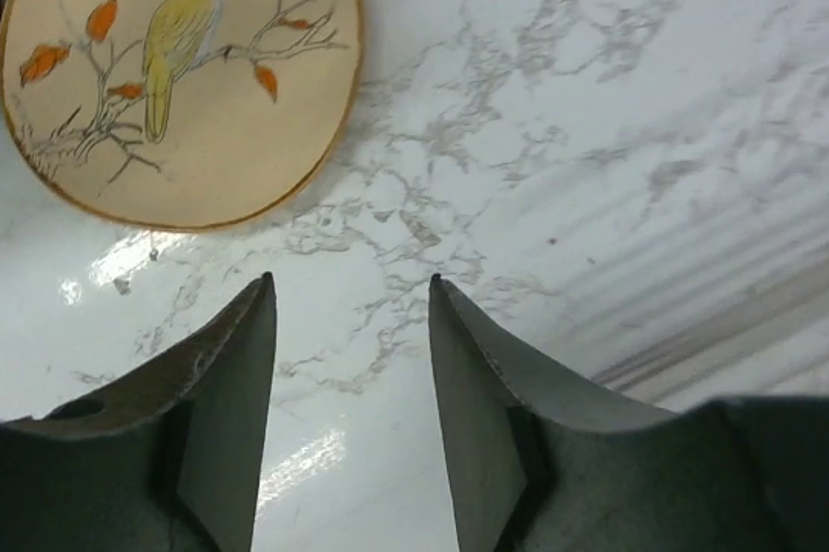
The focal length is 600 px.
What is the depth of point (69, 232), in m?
0.338
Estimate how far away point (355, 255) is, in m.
0.328
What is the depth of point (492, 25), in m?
0.331
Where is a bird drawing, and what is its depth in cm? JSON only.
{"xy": [184, 20], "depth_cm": 33.0}
